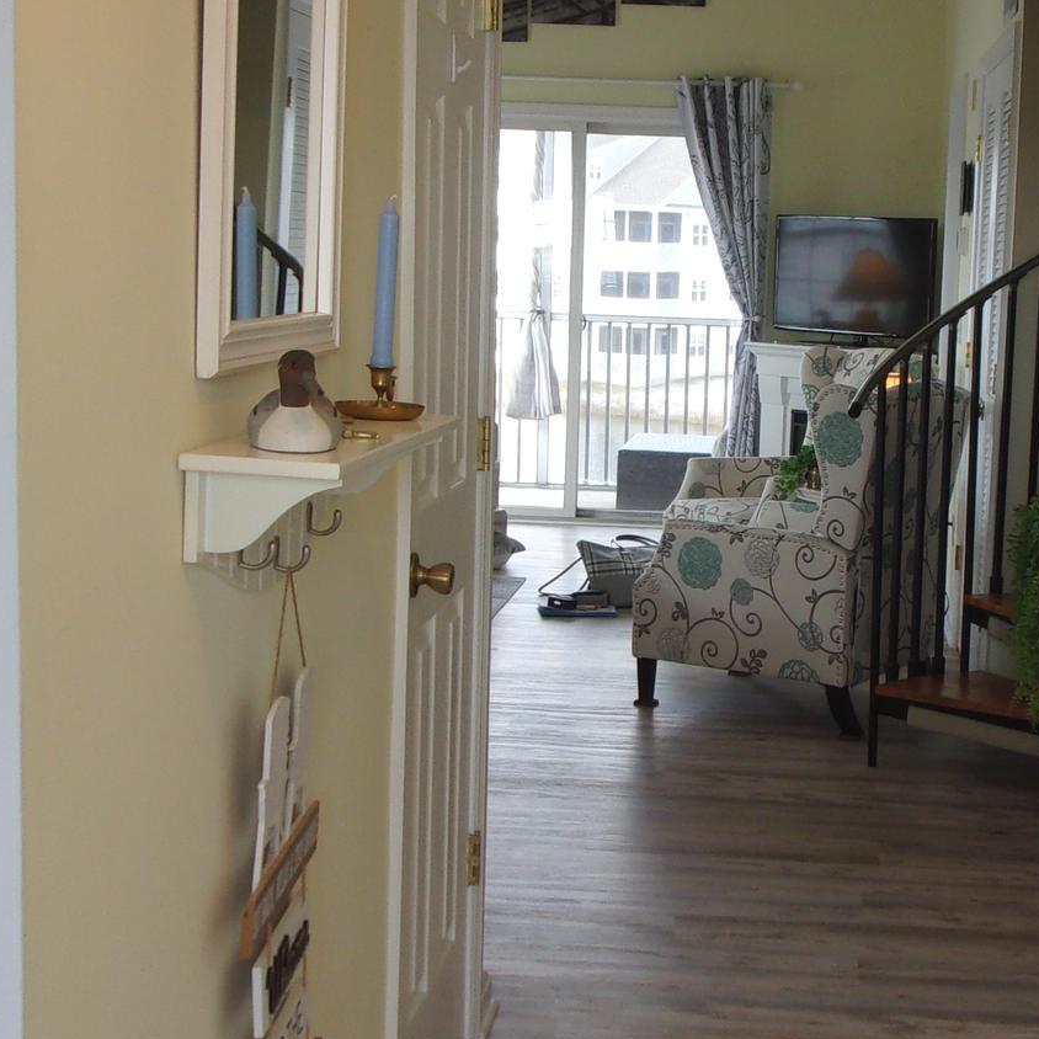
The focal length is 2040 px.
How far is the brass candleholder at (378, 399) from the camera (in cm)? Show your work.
Edge pixels: (335, 406), (423, 409)
Real span ≈ 9.9 cm
Span in the image = √((423 − 335)² + (409 − 406)²) = 88 px
Distance from the camera = focal length × real span ÷ span in the image = 2040 × 9.9 ÷ 88 = 229.5 cm
